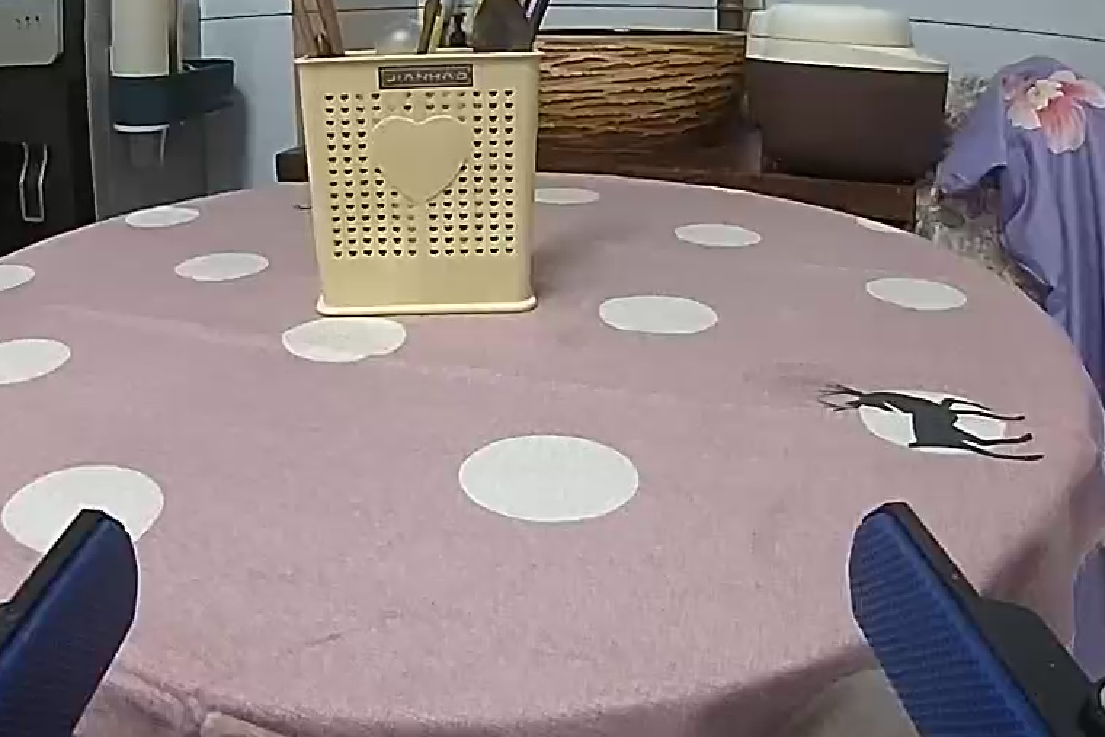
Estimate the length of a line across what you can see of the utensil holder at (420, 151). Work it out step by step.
Real size ≈ 13.2 cm
Opposite edges: (311, 185), (533, 180)
Apparent size = √((533 − 311)² + (185 − 180)²) = 222 px
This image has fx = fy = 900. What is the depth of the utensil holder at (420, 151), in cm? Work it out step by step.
Distance = focal length × real size / apparent size = 900 × 13.2 / 222 = 53.5 cm
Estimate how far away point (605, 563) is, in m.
0.297
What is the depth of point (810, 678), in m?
0.239
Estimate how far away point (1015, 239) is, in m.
0.836
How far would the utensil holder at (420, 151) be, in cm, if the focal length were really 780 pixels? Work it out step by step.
Distance = focal length × real size / apparent size = 780 × 13.2 / 222 = 46.4 cm
